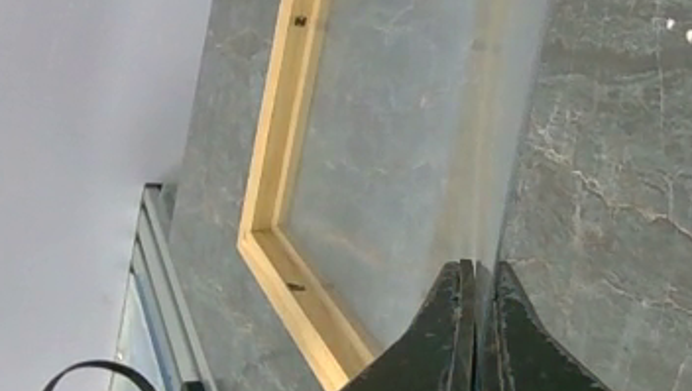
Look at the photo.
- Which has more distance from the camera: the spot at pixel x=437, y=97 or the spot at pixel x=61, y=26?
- The spot at pixel x=61, y=26
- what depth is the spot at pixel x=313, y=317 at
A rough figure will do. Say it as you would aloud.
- Three hundred forty-six millimetres
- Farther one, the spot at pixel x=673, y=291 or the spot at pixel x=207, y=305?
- The spot at pixel x=207, y=305
